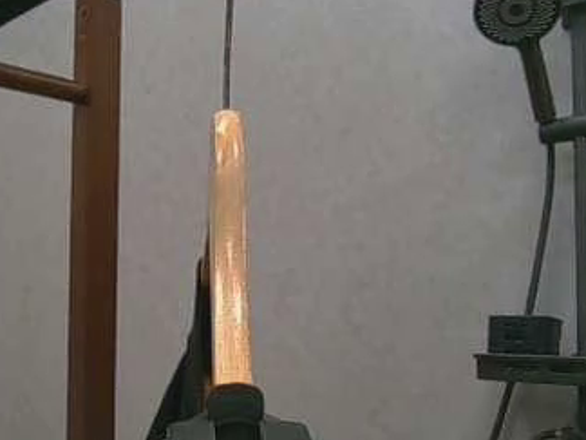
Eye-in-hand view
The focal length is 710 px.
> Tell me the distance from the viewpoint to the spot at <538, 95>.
44.8 inches
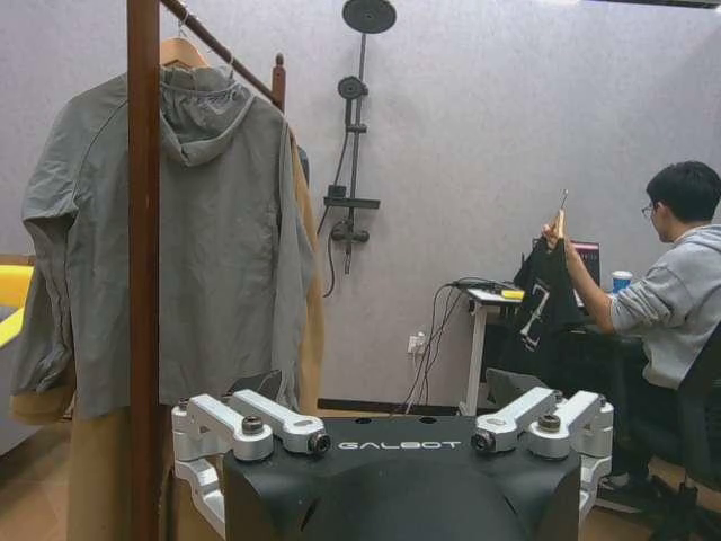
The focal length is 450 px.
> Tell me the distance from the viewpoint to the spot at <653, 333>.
54.7 inches
